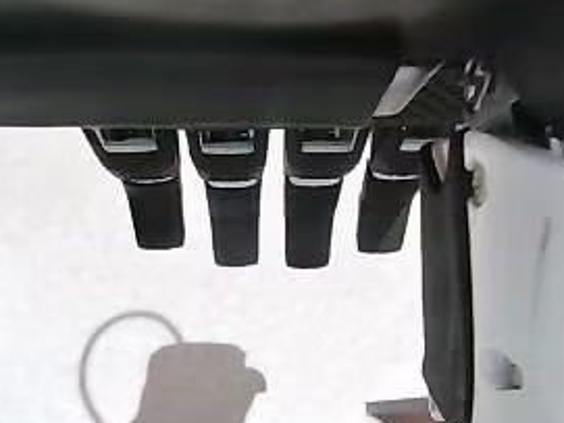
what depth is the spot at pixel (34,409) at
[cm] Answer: 51.9
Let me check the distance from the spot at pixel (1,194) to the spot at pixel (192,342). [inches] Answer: 8.4
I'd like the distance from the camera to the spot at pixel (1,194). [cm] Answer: 59.6
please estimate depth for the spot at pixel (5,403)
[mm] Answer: 518
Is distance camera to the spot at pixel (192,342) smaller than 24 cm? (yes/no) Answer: No
